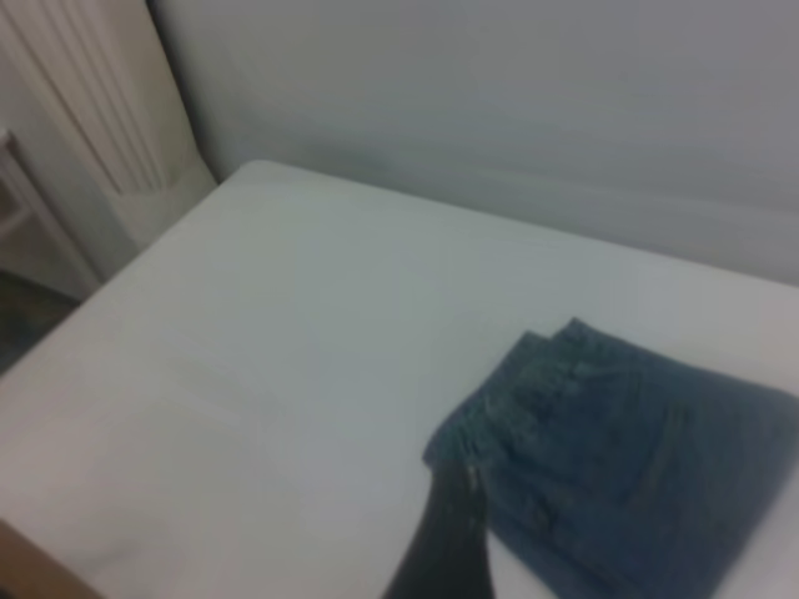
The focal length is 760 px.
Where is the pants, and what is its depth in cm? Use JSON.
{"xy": [623, 474], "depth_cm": 64.1}
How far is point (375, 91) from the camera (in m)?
1.014
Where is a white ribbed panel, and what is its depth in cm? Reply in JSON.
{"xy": [86, 124], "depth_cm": 113.8}
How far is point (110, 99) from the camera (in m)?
1.103
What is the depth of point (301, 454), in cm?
77.0
